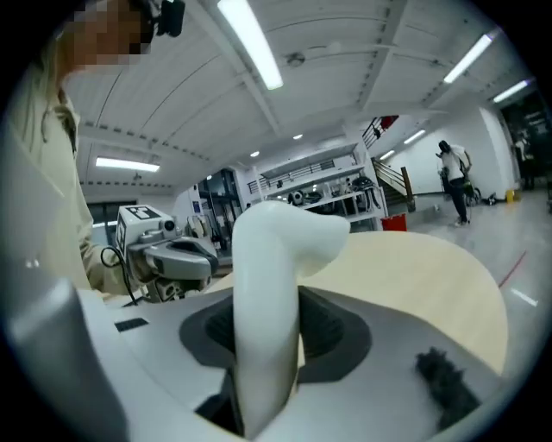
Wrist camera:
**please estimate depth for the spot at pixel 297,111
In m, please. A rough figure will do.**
2.0 meters

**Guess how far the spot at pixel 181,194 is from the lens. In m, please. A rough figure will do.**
3.6 meters

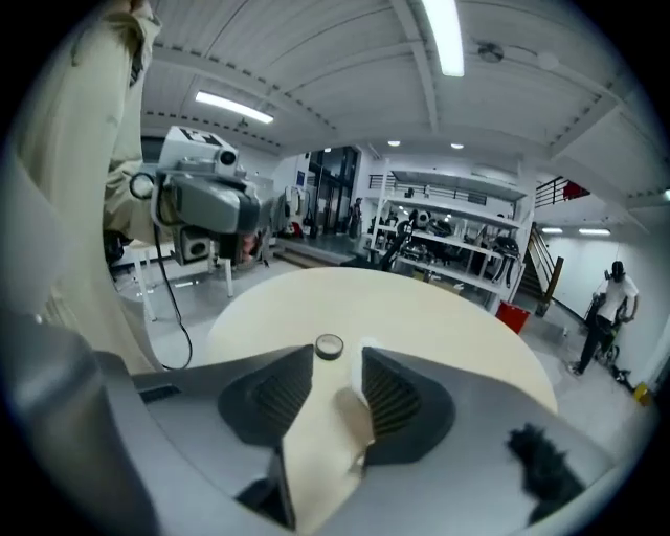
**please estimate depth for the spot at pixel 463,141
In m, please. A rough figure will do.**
1.5 meters

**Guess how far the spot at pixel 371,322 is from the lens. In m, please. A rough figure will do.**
0.4 meters

